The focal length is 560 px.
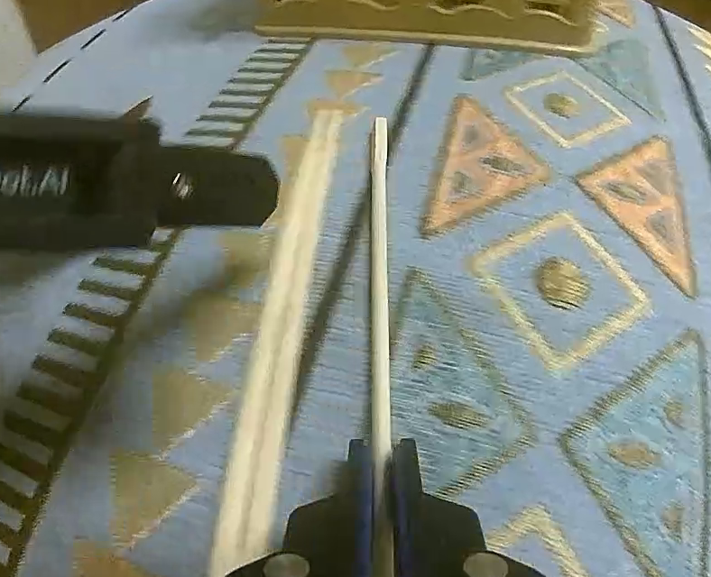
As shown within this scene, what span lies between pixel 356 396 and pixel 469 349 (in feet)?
0.108

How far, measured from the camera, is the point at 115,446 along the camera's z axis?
13.7cm

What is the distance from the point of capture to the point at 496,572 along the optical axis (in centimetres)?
7.2

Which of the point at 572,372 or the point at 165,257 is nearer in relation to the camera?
the point at 572,372

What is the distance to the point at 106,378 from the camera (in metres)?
0.151

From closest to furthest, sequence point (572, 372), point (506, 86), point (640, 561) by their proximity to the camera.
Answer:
point (640, 561), point (572, 372), point (506, 86)

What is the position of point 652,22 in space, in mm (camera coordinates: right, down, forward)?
(179, -168, 278)

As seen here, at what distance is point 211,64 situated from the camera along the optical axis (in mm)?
268

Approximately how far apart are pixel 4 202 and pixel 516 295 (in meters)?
0.133

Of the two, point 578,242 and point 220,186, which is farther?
point 578,242

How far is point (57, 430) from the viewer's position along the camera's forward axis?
141 millimetres

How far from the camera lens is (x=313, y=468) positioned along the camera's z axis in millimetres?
129

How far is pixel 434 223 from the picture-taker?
178mm

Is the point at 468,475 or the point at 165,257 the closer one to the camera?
the point at 468,475

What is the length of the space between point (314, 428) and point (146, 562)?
0.055 meters

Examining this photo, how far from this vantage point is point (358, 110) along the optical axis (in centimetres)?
22.3

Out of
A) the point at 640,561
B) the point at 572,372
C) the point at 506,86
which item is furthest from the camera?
the point at 506,86

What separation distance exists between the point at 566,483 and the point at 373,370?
57 mm

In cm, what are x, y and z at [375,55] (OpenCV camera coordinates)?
(0.9, -11.4, 25.5)

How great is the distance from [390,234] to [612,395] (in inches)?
3.30

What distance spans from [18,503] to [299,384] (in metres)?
0.089

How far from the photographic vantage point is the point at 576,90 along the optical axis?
226mm

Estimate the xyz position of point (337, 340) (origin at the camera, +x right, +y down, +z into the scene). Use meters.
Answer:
(-0.005, 0.014, 0.152)
